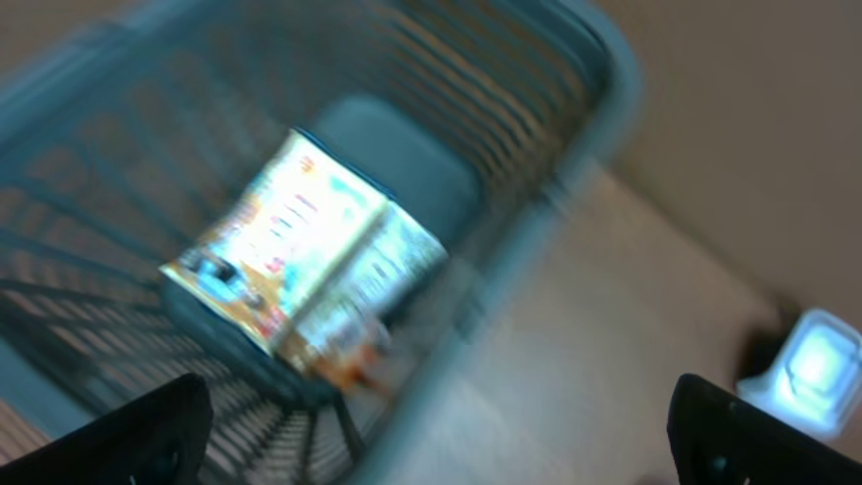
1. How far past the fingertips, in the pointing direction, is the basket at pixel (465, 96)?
17.2 in
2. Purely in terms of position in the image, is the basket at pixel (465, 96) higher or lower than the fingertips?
higher
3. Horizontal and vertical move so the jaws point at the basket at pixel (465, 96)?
right 1.4 in, up 0.2 in
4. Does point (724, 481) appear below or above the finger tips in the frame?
below
